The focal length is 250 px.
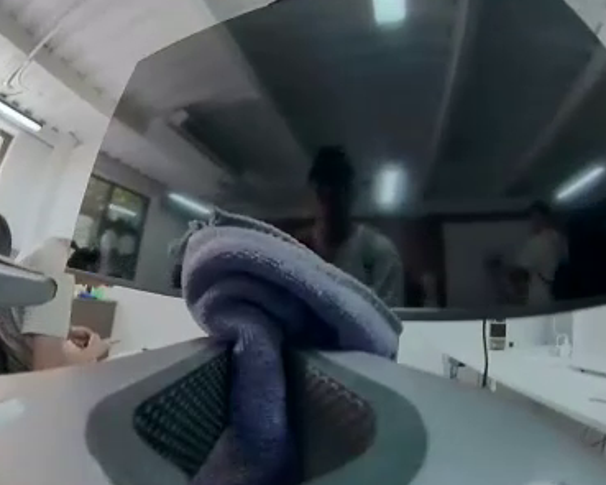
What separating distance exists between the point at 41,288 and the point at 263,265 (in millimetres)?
182

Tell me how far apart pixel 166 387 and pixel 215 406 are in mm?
35

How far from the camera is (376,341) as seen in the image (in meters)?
0.098

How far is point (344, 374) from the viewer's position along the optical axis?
0.076m

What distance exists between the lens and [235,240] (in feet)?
0.306

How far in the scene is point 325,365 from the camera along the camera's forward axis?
0.269 feet

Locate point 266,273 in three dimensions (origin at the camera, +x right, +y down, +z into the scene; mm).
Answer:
(-13, 12, 93)

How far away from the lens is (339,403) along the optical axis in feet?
0.234

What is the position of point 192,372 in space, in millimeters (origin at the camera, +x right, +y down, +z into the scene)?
(-33, 42, 70)

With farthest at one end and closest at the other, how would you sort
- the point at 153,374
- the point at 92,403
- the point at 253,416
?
the point at 253,416 → the point at 153,374 → the point at 92,403

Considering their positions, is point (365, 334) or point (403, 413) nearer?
point (403, 413)

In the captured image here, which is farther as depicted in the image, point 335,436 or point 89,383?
point 335,436

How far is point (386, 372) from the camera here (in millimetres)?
76

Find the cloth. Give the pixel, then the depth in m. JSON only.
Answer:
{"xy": [268, 357], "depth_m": 0.094}

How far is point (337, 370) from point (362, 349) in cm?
2.3

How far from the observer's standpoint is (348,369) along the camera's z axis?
7.9 centimetres

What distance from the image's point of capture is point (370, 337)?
9.8 cm

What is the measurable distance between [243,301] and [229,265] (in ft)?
0.053
